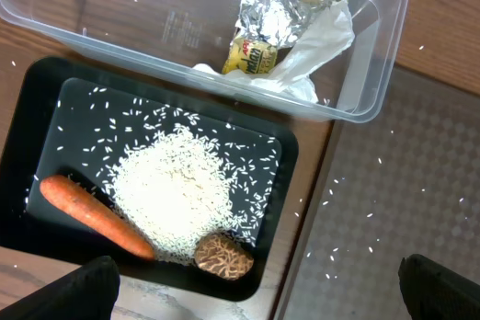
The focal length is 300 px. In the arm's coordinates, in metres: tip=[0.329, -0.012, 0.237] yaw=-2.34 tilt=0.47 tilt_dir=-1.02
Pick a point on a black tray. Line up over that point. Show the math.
Black tray: at (34, 230)
Spot straight below the gripper: (232, 194)
Offset right in the image ≈ -0.212 m
Offset up in the image ≈ -0.040 m
Image right, in the arm's axes = (cos(yaw), sin(yaw)) = (cos(-2.34), sin(-2.34)) = (-0.696, -0.718)
Image up, in the arm's axes = (-sin(yaw), cos(yaw)) = (0.718, -0.696)
Move = offset right * image right + offset up * image up = -0.212 * (-0.696, -0.718) + (-0.040) * (0.718, -0.696) = (0.119, 0.180) m
Target = tip + move = (0.329, -0.012) + (0.119, 0.180) = (0.448, 0.168) m
Length of the move = sqrt(0.119^2 + 0.180^2) = 0.216 m
Lined up before the move (within 0.02 m)? 0.216 >= 0.02, so no
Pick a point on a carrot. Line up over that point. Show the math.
Carrot: at (62, 193)
Spot straight below the gripper: (232, 194)
Offset right in the image ≈ -0.170 m
Offset up in the image ≈ 0.003 m
Image right, in the arm's axes = (cos(yaw), sin(yaw)) = (cos(-2.34), sin(-2.34)) = (-0.696, -0.718)
Image up, in the arm's axes = (-sin(yaw), cos(yaw)) = (0.718, -0.696)
Move = offset right * image right + offset up * image up = -0.170 * (-0.696, -0.718) + 0.003 * (0.718, -0.696) = (0.120, 0.120) m
Target = tip + move = (0.329, -0.012) + (0.120, 0.120) = (0.449, 0.108) m
Length of the move = sqrt(0.120^2 + 0.120^2) = 0.170 m
Lined up before the move (within 0.02 m)? 0.170 >= 0.02, so no
